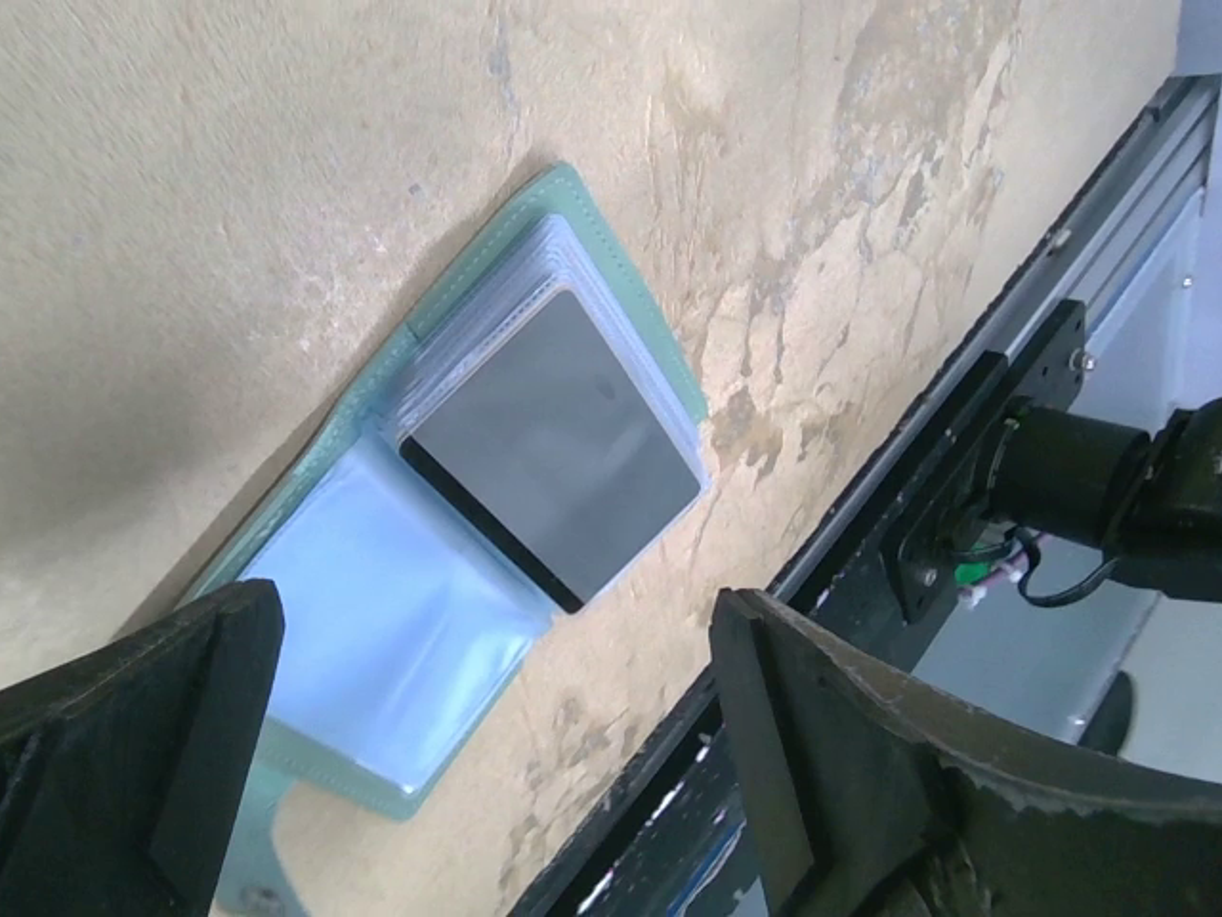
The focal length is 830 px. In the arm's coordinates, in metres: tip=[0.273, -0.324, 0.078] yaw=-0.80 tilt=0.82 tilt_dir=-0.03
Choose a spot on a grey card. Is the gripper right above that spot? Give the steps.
Grey card: at (545, 449)
Where the gripper would land: (353, 509)
Gap right in the picture ≈ 0.044 m
Gap up in the picture ≈ 0.010 m
Picture right, in the arm's axes = (cos(yaw), sin(yaw)) = (cos(-0.80), sin(-0.80)) = (0.697, -0.717)
Picture up, in the arm's axes = (-sin(yaw), cos(yaw)) = (0.717, 0.697)
Move = gap right · picture right + gap up · picture up = 0.044 · (0.697, -0.717) + 0.010 · (0.717, 0.697) = (0.038, -0.025) m
Goal = tip + move = (0.273, -0.324) + (0.038, -0.025) = (0.311, -0.349) m
Distance to move = √(0.038² + (-0.025)²) = 0.045 m
Lined up (within 0.02 m)? 0.045 ≥ 0.02, so no
